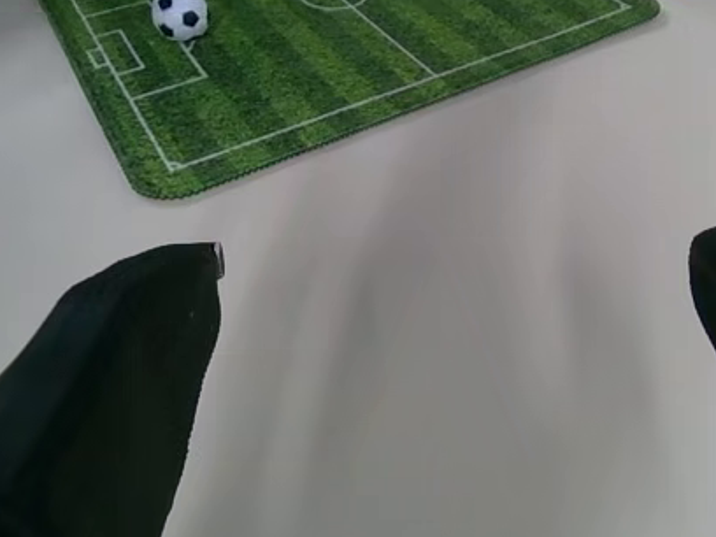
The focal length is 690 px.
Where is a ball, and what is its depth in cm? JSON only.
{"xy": [178, 11], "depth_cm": 28.4}
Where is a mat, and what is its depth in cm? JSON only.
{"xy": [390, 32], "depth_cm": 29.1}
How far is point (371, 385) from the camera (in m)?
0.167
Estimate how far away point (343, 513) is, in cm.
14.4
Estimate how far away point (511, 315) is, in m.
0.183
